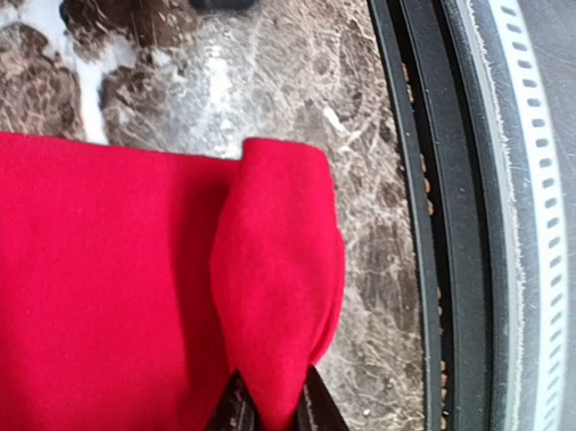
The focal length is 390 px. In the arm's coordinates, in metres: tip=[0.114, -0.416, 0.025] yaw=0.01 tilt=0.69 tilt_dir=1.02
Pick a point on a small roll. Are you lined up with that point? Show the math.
Small roll: pixel (281, 287)
Where the gripper would land, going straight down: (255, 363)
Gap right in the image ≈ -0.006 m (measured parallel to the ground, though from here the point appears right of the landing spot)
Gap up in the image ≈ 0.027 m
Image right, in the arm's axes = (cos(yaw), sin(yaw)) = (cos(0.01), sin(0.01)) = (1.000, 0.010)
Image up, in the arm's axes = (-sin(yaw), cos(yaw)) = (-0.010, 1.000)
Move = gap right · image right + gap up · image up = -0.006 · (1.000, 0.010) + 0.027 · (-0.010, 1.000) = (-0.006, 0.027) m
Target = tip + move = (0.114, -0.416) + (-0.006, 0.027) = (0.108, -0.389) m
Distance to move = √((-0.006)² + 0.027²) = 0.028 m
Lined up (within 0.02 m)? 0.028 ≥ 0.02, so no
